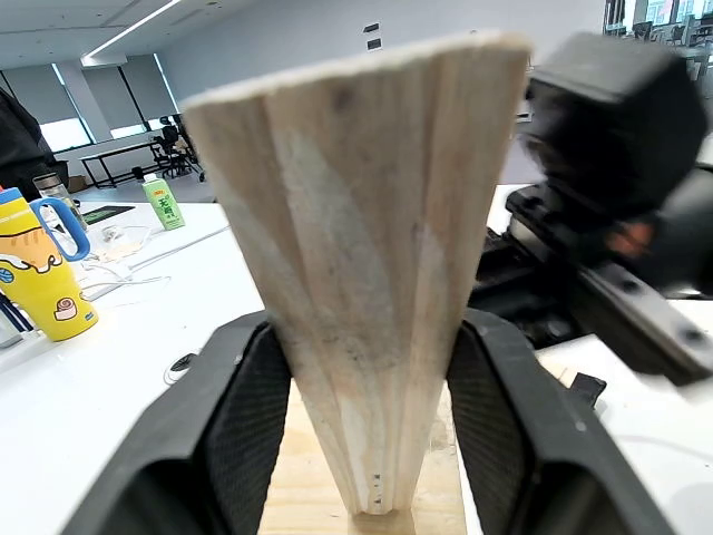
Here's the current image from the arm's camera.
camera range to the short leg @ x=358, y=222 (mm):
55
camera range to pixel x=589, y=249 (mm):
125
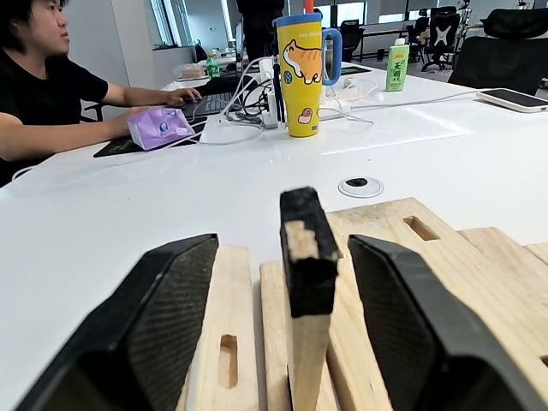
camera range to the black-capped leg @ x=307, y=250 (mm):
64
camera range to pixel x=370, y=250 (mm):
78
